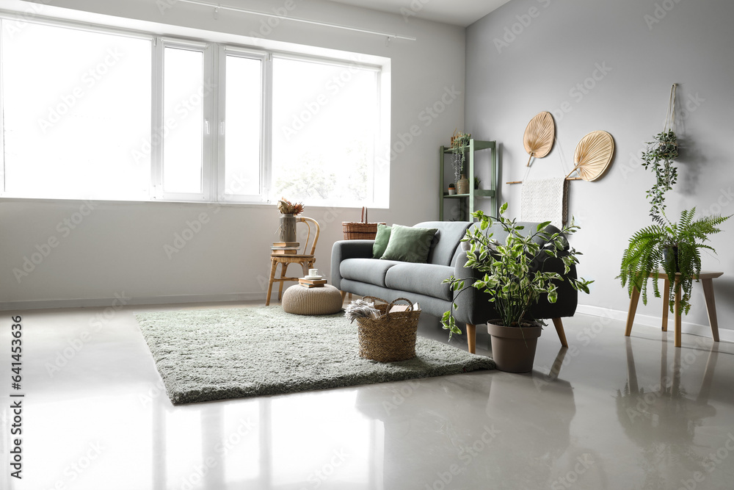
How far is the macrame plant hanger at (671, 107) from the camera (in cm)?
407.8
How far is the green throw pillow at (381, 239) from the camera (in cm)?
481.6
